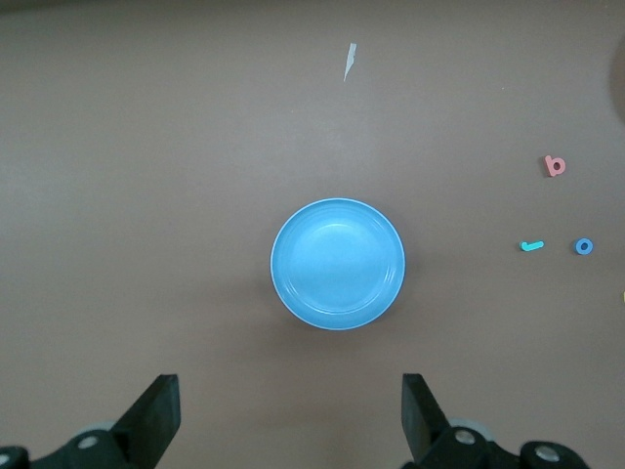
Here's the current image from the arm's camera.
Would a 30 centimetres slot accommodate the blue plate at (337, 254) widthwise?
Yes
